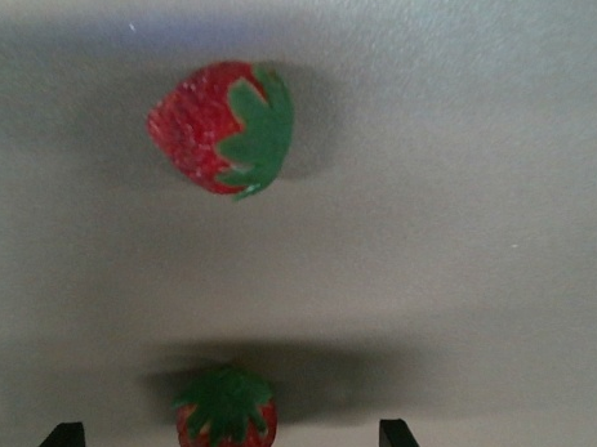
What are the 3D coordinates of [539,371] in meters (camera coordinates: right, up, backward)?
(0.079, -0.049, -0.166)

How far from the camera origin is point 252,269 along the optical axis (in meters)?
0.148

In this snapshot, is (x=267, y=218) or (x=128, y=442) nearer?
(x=267, y=218)

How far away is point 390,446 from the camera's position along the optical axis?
13.4cm

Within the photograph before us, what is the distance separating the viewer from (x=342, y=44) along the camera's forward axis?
12.9 cm

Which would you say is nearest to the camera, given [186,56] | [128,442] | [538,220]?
[186,56]

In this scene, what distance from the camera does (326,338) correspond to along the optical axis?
158 mm

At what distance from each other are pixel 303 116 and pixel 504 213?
64 millimetres

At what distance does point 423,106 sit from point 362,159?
21 mm

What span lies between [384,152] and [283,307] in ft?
0.181

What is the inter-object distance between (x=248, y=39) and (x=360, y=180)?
0.048 meters

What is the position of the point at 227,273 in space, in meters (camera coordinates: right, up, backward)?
(-0.021, -0.015, -0.148)

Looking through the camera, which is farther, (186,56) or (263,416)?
(263,416)

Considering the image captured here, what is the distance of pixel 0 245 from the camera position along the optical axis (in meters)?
0.141

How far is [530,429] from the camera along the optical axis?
17.5 centimetres

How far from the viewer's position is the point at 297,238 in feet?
0.479

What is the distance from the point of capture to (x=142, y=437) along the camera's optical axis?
168 millimetres

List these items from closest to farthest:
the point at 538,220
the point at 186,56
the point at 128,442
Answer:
the point at 186,56 < the point at 538,220 < the point at 128,442

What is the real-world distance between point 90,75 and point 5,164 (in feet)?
0.117

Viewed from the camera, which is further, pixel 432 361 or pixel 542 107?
pixel 432 361

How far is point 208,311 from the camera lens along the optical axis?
0.152 m

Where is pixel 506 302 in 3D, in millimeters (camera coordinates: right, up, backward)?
(64, -24, -157)

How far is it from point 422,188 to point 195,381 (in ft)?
0.304
